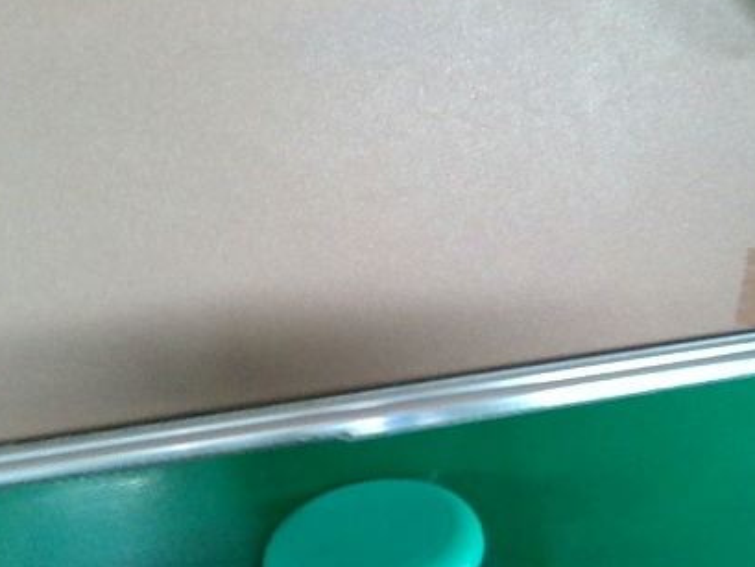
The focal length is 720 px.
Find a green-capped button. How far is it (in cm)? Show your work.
Position in the image: (364, 558)
Edge pixels: (266, 555), (482, 555)
Apparent size = 482 - 266 = 216 px
Actual size ≈ 4.0 cm
Depth = focal length · actual size / apparent size = 720 · 4.0 / 216 = 13.3 cm
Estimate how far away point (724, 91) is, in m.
0.202
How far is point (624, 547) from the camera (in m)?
0.153
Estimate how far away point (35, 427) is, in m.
0.208
